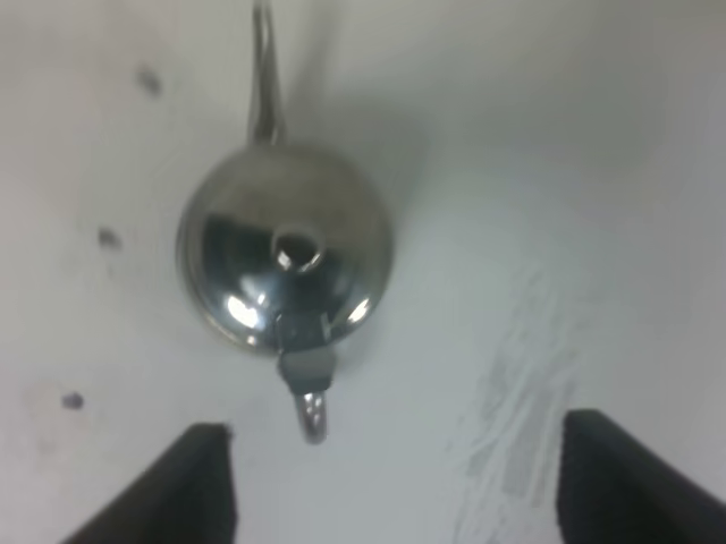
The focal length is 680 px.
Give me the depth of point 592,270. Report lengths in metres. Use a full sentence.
From where the picture was taken, point 592,270 is about 0.350 m away.

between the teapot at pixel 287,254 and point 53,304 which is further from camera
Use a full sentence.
As for the teapot at pixel 287,254 and point 53,304, the farther away is point 53,304.

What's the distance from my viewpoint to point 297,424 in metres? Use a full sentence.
Point 297,424 is at a depth of 0.329 m.

